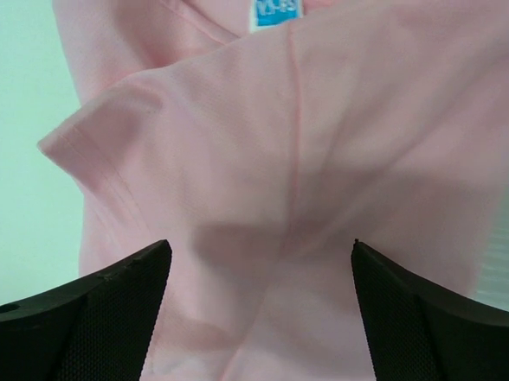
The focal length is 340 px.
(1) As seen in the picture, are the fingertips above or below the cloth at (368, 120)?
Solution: below
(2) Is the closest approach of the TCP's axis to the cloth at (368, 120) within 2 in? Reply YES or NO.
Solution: NO
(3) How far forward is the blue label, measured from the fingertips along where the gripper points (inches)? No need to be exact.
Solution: 3 in
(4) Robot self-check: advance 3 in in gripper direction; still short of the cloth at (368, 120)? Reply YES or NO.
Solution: NO
